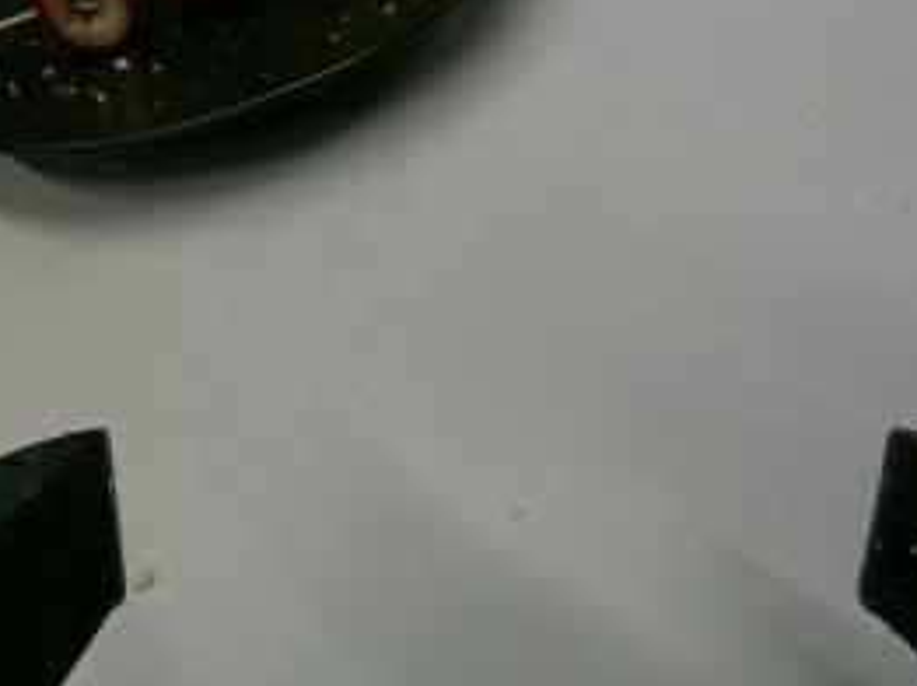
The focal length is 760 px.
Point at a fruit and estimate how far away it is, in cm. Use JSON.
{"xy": [68, 1], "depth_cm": 23.2}
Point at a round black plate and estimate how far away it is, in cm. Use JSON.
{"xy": [19, 92], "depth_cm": 23.3}
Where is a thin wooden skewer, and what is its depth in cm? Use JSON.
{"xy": [15, 22], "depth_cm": 24.8}
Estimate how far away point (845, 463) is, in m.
0.124
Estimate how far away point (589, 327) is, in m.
0.152
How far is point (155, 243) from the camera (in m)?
0.196
